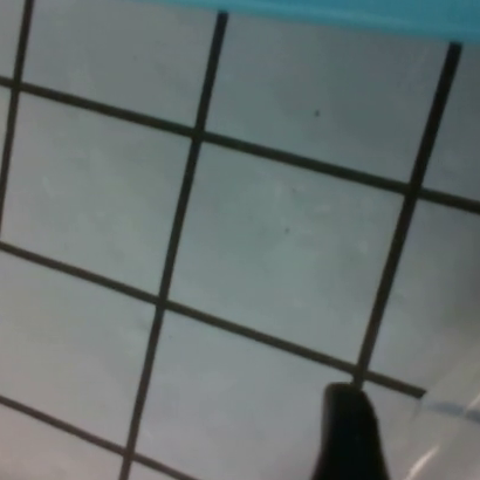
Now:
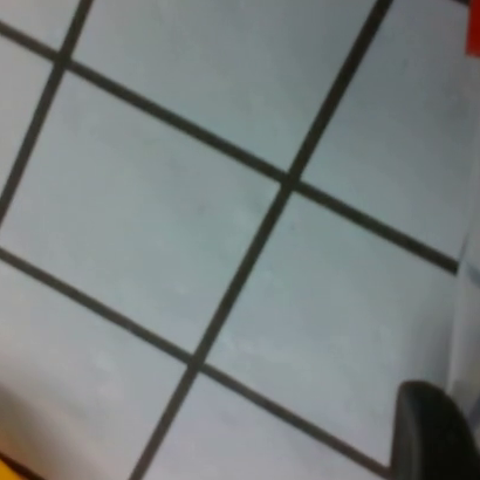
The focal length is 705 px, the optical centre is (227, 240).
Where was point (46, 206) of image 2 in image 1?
[3, 351]
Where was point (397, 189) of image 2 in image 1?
[236, 294]
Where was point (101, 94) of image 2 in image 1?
[22, 263]
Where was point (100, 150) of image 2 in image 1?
[30, 303]
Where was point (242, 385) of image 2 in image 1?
[166, 467]
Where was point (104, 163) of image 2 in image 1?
[35, 312]
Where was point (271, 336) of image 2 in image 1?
[176, 424]
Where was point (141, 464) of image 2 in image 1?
out of view
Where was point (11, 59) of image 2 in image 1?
out of view
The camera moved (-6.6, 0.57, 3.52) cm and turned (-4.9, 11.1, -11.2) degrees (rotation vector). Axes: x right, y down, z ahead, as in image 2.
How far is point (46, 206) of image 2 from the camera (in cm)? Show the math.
Same point in image 1: (3, 351)
Lens distortion: small
Without the rotation = (3, 351) rotated by (4.9, -11.1, 11.2) degrees = (-170, 234)
Disparity in x = -170 - 46 = -216 px
Pixels from centre = -170 - 227 = -397 px
Depth = (focal length * move right - pixels from centre * move ahead) / disparity = (705 * (-6.6) - (-397) * 3.52) / (-216) = (-4653 - (-1397.44)) / (-216) = -3255.56 / (-216) = 15.1 cm
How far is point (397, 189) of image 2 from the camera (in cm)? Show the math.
Same point in image 1: (236, 294)
Lens distortion: small
Without the rotation = (236, 294) rotated by (4.9, -11.1, 11.2) degrees = (94, 221)
Disparity in x = 94 - 397 = -303 px
Pixels from centre = 94 - 227 = -133 px
Depth = (focal length * move right - pixels from centre * move ahead) / disparity = (705 * (-6.6) - (-133) * 3.52) / (-303) = (-4653 - (-468.16)) / (-303) = -4184.84 / (-303) = 13.8 cm
